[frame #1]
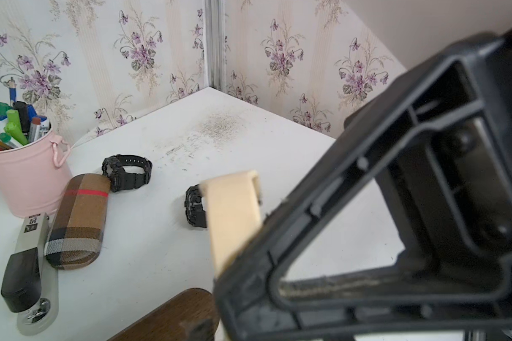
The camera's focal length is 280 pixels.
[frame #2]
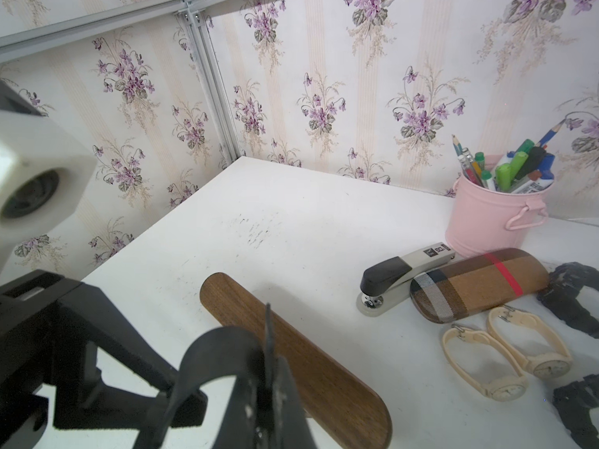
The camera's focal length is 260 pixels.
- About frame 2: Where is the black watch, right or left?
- right
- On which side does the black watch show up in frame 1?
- left
